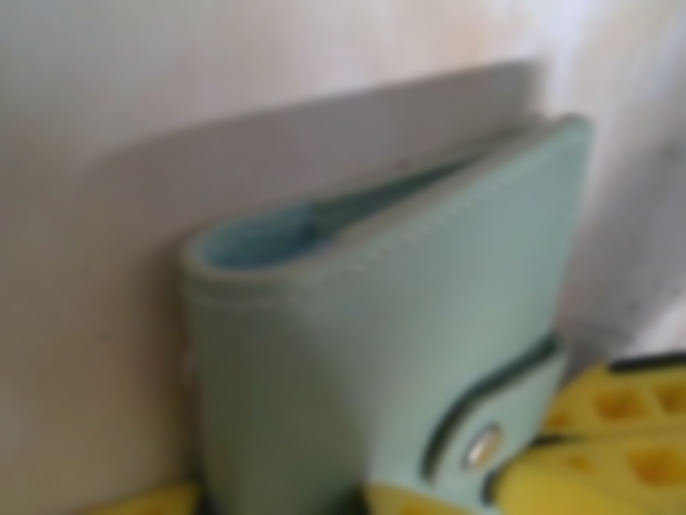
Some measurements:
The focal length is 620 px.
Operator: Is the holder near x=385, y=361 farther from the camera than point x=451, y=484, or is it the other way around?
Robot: point x=451, y=484
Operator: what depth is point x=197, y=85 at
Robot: about 6.3 centimeters
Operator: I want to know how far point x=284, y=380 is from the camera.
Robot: about 6.7 centimeters
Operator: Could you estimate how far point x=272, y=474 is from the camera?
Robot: about 7.3 centimeters
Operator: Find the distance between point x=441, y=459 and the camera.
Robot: about 10.1 centimeters
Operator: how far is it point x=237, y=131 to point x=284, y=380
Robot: about 2.8 centimeters
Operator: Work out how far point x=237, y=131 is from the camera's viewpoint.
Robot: about 6.9 centimeters
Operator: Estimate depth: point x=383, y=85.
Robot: about 8.3 centimeters
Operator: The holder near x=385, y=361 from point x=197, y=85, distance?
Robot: about 4.1 centimeters
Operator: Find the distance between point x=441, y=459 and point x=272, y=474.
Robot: about 3.8 centimeters
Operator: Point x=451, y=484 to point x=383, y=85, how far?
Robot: about 6.9 centimeters
